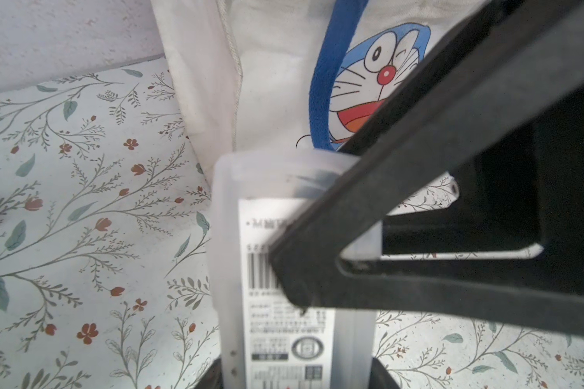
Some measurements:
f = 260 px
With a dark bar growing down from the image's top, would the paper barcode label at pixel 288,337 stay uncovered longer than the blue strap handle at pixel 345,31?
yes
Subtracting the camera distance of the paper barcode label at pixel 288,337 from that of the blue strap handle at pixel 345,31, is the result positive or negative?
positive
